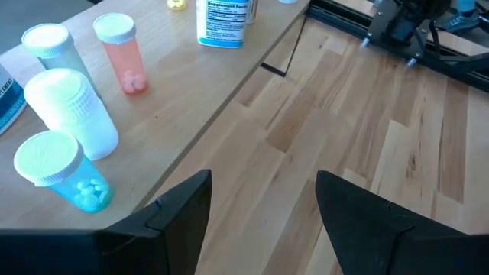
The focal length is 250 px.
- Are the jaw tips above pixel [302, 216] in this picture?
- Yes.
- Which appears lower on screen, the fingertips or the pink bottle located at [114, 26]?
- The fingertips are lower in the photo.
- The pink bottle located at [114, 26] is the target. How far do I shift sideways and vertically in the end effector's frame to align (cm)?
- Go 10.1 cm left and 7.1 cm up.
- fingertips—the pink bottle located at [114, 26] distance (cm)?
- Roughly 15.2 cm.
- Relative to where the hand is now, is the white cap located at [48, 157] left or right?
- That's left.
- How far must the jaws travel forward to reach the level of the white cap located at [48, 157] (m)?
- Roughly 0.006 m ahead of the tips.
